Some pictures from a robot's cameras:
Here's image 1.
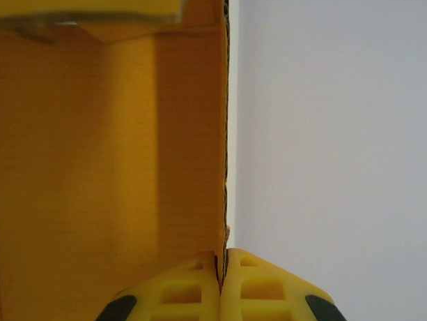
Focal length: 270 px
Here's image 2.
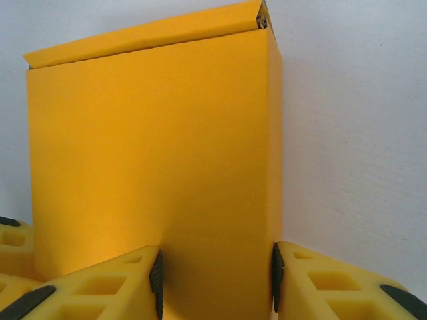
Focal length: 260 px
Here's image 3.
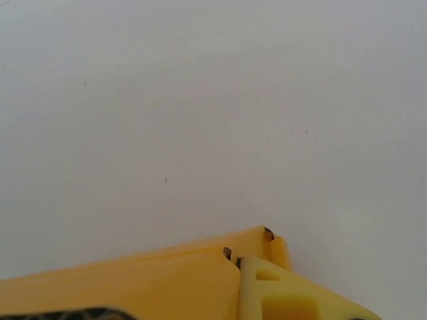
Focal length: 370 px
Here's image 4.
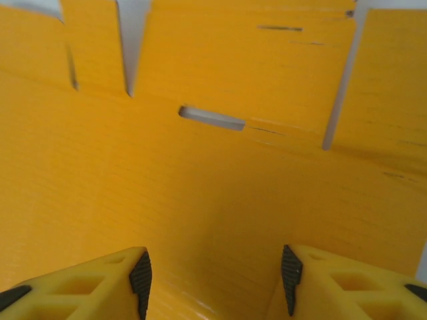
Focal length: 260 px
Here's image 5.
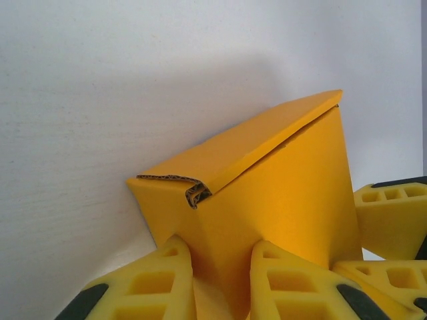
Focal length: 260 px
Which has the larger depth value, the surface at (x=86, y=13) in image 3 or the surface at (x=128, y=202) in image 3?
The surface at (x=86, y=13) in image 3
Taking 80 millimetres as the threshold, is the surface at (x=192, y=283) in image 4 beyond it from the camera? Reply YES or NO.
YES
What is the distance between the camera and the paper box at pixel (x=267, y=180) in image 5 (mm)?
About 93 millimetres
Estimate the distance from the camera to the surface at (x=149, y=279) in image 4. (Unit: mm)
About 93 millimetres
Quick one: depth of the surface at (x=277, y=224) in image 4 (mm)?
About 106 millimetres
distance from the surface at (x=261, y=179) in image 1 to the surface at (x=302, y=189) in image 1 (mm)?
About 68 millimetres
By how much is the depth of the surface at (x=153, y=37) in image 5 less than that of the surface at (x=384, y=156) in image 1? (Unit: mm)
279 millimetres
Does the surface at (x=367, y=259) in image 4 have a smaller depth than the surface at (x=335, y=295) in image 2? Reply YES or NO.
NO
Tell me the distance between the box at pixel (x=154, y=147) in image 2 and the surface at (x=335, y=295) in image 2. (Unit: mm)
About 65 millimetres
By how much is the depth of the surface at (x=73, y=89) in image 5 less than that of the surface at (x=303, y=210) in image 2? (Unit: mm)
21 millimetres
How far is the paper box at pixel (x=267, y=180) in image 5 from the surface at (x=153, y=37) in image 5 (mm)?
About 74 millimetres
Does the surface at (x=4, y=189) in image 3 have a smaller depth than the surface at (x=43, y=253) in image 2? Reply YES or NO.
NO
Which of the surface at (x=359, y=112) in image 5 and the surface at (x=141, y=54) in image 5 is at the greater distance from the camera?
The surface at (x=359, y=112) in image 5
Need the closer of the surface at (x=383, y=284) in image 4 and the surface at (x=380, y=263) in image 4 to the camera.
The surface at (x=383, y=284) in image 4
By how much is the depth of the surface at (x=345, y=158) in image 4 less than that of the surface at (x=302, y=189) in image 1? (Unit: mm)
334 millimetres
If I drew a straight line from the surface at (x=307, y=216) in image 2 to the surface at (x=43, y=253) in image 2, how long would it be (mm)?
About 118 millimetres
